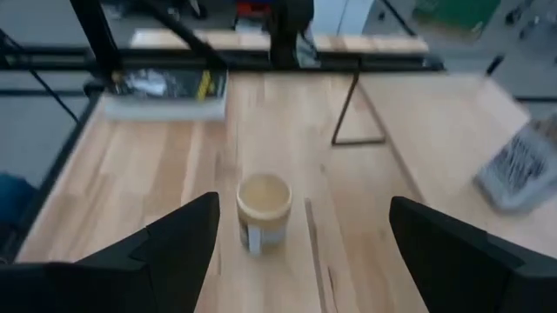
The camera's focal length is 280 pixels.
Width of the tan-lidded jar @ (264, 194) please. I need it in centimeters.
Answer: About 5.3 centimeters
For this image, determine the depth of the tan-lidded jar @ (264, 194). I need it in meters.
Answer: About 0.294 meters
